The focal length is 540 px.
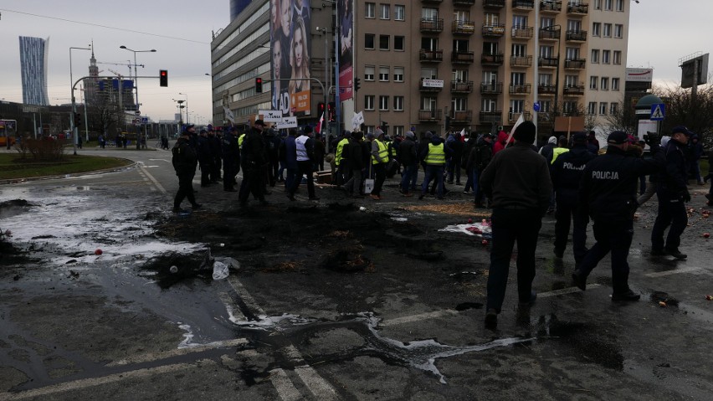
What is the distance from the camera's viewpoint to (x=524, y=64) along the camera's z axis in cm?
6475

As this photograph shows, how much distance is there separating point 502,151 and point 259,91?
35.7 m

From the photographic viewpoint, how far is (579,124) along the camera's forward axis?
2034cm

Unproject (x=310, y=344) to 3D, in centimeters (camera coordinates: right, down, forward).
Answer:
(-39, 120, 454)

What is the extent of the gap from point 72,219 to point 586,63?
6829 cm

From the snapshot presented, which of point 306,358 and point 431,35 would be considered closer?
point 306,358

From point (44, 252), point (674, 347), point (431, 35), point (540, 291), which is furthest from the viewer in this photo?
point (431, 35)

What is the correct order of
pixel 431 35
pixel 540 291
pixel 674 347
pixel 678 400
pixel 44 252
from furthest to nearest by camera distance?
pixel 431 35 → pixel 44 252 → pixel 540 291 → pixel 674 347 → pixel 678 400

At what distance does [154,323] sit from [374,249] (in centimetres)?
397

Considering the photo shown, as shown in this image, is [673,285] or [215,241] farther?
[215,241]

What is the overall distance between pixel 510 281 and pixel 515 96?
205ft

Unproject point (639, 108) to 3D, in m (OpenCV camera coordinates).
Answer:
(11.36, -3.69, 21.81)

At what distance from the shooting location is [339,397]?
11.9 ft

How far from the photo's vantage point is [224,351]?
4.38 m

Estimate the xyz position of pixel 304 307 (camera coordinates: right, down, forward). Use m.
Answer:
(-0.53, 1.09, 5.53)

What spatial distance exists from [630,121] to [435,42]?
25.7 m

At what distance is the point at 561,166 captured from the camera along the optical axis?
7785 millimetres

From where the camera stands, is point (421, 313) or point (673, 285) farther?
point (673, 285)

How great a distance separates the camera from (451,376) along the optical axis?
13.0 ft

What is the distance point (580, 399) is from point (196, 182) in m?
17.8

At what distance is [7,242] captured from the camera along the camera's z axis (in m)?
8.12

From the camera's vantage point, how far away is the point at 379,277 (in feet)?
22.1

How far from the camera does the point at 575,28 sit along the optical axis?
67.1m
